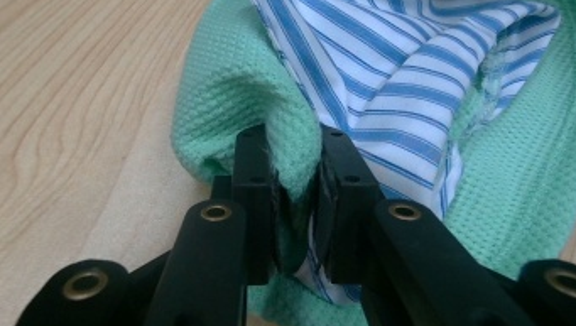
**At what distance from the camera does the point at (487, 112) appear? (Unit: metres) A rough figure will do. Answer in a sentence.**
The distance between the lens and the point at (487, 112) is 0.13 m.

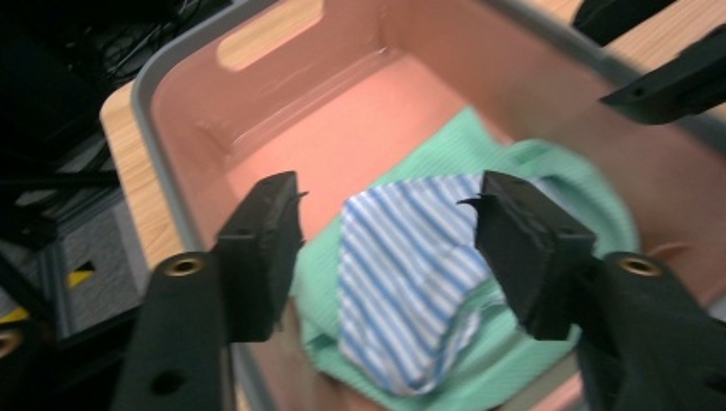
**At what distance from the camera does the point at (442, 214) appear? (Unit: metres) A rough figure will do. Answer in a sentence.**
The distance between the lens and the point at (442, 214) is 0.21 m.

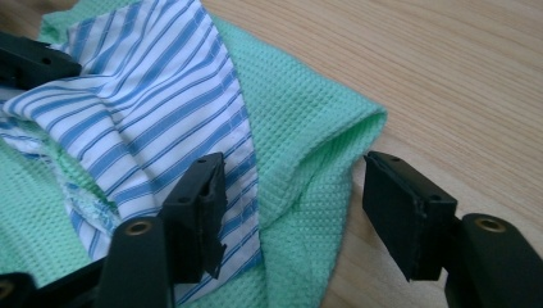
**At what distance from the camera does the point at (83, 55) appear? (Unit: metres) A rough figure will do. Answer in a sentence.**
The distance between the lens and the point at (83, 55) is 0.12 m.

